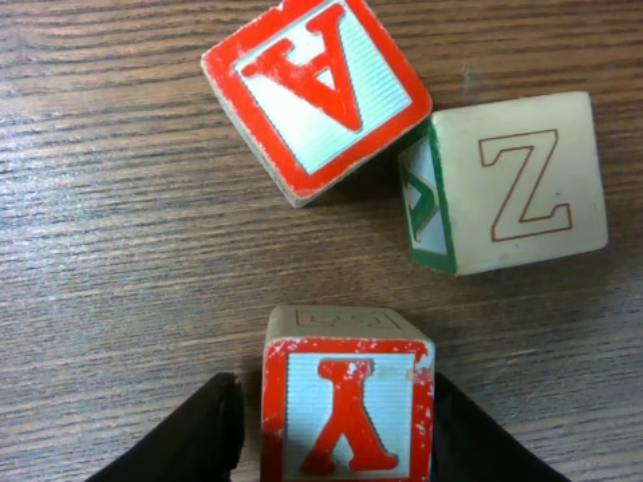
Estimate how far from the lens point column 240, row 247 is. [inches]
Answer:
4 inches
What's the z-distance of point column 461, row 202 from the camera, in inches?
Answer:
3 inches
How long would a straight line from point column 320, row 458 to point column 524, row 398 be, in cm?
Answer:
6 centimeters
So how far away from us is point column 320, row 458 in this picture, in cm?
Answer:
8 centimeters
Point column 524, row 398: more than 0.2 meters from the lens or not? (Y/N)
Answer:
N
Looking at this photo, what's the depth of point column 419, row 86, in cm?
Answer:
7 centimeters
